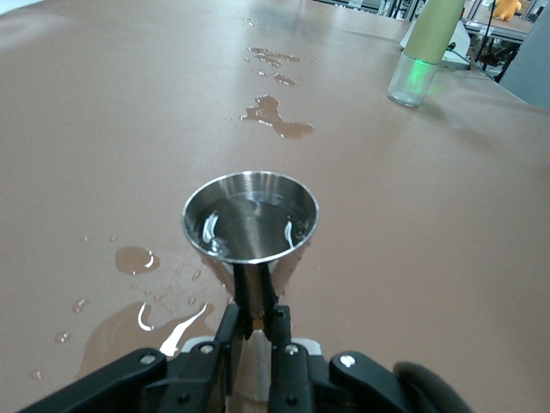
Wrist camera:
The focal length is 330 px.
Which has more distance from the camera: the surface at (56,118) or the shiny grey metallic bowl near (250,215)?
the surface at (56,118)
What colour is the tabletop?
The tabletop is brown.
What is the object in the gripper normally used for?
Measuring liquids for drinks
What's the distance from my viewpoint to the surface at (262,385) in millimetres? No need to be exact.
approx. 183 millimeters
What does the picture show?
A black gripper holds a shiny metal jigger containing clear liquid over a brown table with puddles on it, with a green and clear object further back.
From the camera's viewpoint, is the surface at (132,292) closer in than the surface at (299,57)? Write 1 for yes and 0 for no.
1
